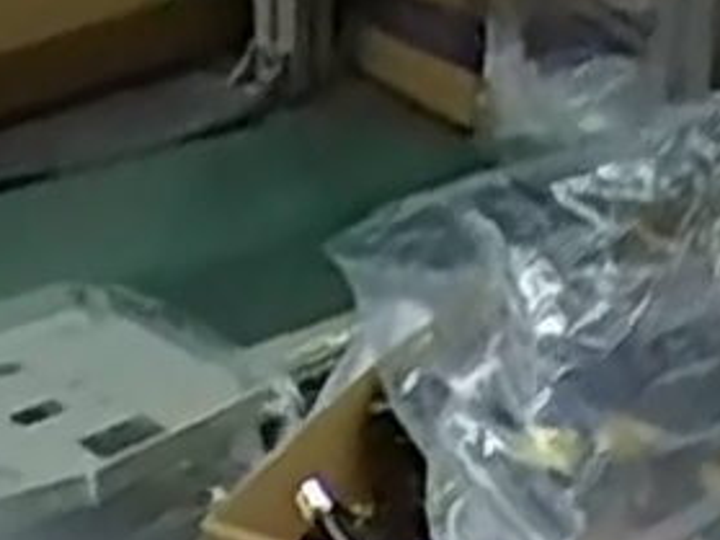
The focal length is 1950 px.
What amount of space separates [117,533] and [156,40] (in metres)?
0.662

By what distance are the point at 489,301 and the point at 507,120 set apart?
345 millimetres

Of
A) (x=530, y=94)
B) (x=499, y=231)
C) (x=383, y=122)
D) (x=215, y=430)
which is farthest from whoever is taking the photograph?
(x=383, y=122)

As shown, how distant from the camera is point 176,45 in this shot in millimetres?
1308

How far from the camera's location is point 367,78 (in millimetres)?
1271

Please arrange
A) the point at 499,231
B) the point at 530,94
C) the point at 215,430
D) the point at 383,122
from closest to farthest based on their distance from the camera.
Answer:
the point at 215,430 → the point at 499,231 → the point at 530,94 → the point at 383,122

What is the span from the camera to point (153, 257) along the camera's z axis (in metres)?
1.262

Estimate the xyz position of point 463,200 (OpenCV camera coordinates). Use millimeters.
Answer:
(41, -28, 776)

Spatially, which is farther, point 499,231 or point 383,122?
point 383,122

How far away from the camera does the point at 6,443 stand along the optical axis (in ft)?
2.268

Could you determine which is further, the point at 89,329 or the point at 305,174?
the point at 305,174

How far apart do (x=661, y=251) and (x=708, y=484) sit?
10.2cm

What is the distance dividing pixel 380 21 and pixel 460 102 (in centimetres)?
9.6

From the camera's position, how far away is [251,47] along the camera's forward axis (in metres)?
1.273

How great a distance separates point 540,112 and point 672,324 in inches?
13.92

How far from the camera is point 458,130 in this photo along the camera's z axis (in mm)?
1167

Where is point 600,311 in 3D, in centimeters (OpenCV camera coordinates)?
(9.5, 1.6, 76.7)

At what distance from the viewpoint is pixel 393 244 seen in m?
0.790

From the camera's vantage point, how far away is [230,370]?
721 mm

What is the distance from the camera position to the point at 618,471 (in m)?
0.712

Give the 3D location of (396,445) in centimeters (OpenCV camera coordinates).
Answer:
(1.4, 6.6, 73.1)

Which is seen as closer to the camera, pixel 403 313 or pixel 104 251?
pixel 403 313

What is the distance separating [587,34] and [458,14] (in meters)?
0.082
